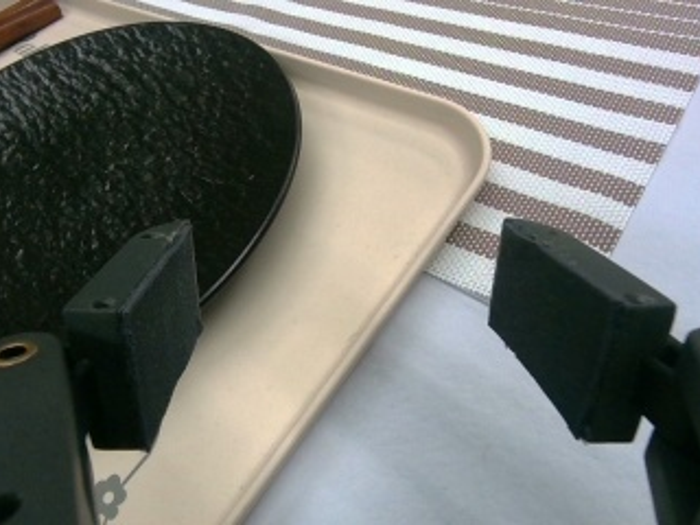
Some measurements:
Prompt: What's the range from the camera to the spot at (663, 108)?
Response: Somewhere near 20 cm.

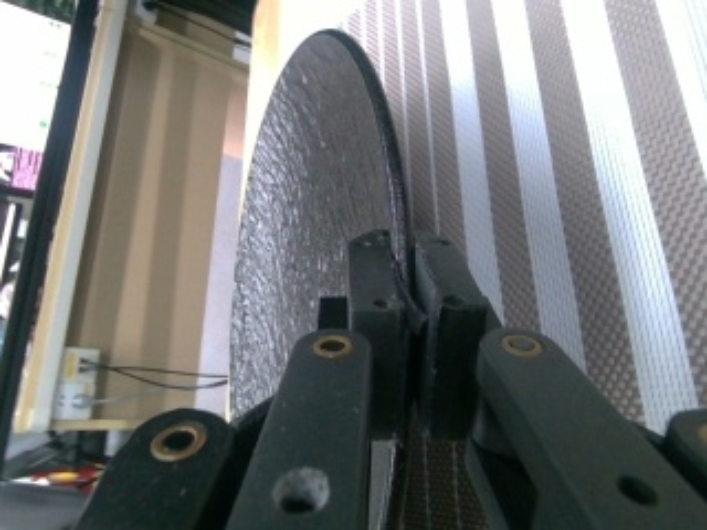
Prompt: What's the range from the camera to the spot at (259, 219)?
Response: Somewhere near 23 cm.

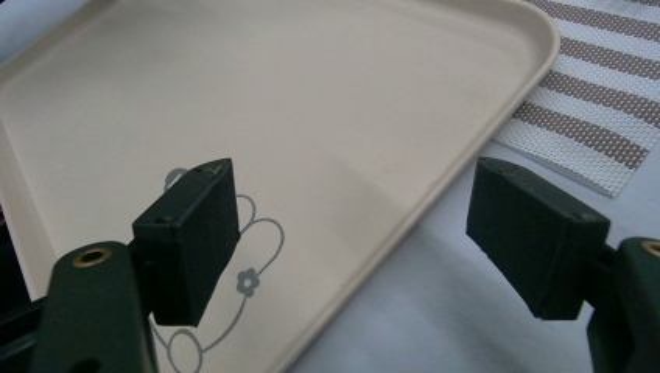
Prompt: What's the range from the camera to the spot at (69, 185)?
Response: Somewhere near 21 cm.

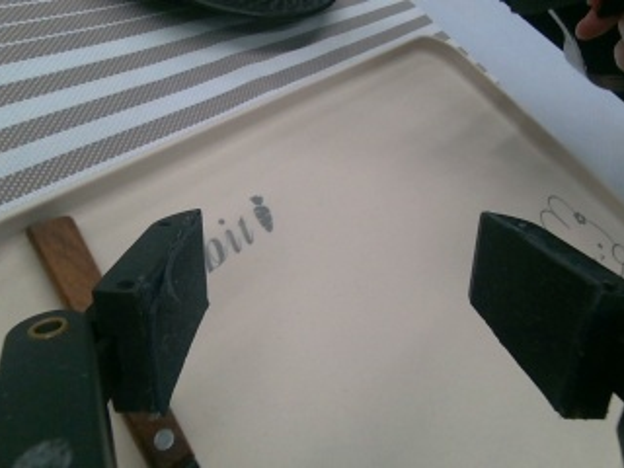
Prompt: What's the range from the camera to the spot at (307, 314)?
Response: Somewhere near 19 cm.

